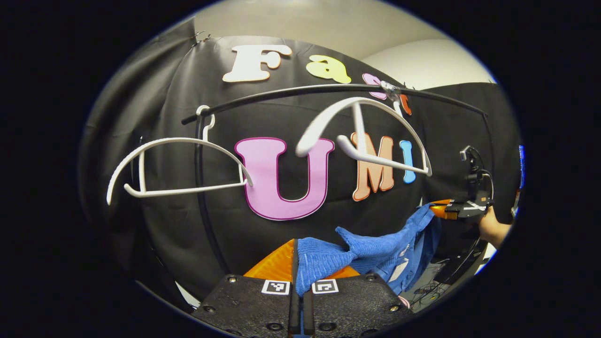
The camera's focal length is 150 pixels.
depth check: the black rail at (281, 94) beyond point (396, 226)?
No

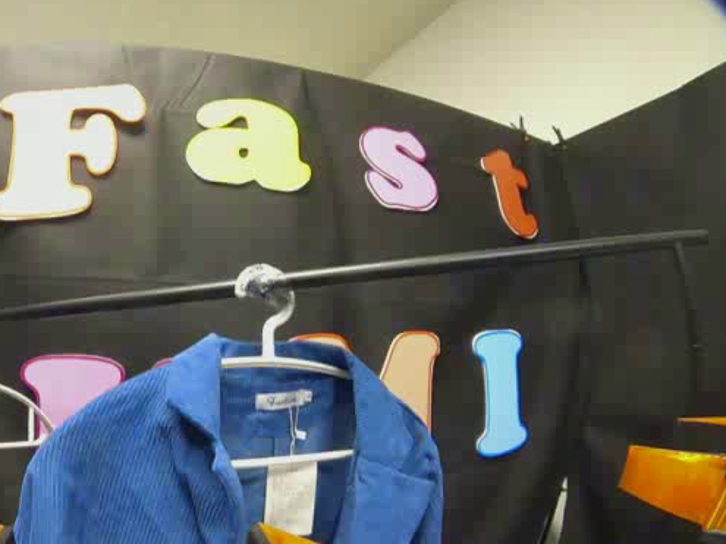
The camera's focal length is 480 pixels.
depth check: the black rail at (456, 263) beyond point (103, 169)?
No

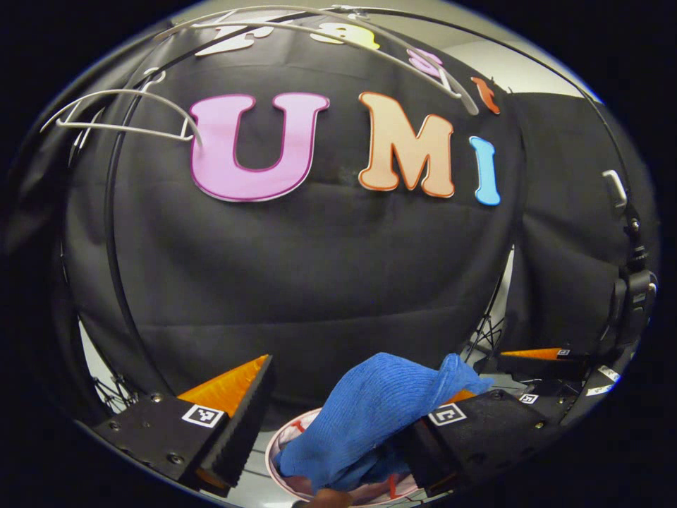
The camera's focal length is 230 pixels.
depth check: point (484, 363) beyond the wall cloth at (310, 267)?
Yes

